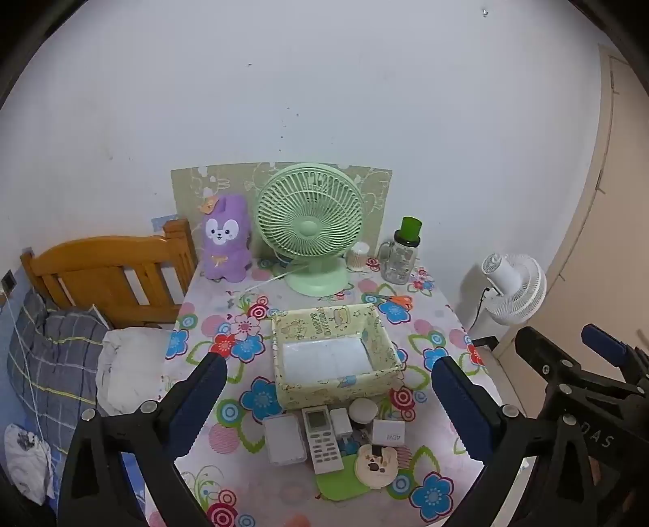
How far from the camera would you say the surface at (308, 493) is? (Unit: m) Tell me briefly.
The camera is separated from the surface at (308, 493) by 0.286 m.
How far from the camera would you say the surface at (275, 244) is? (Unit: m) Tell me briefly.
The camera is separated from the surface at (275, 244) by 0.505 m.
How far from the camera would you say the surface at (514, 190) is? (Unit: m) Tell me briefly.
The camera is separated from the surface at (514, 190) by 0.686 m.
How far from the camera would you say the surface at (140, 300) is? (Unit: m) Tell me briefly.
The camera is separated from the surface at (140, 300) by 0.741 m.
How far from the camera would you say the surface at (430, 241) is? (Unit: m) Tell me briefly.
The camera is separated from the surface at (430, 241) by 0.791 m.
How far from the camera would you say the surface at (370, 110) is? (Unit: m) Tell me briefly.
The camera is separated from the surface at (370, 110) by 0.490 m.
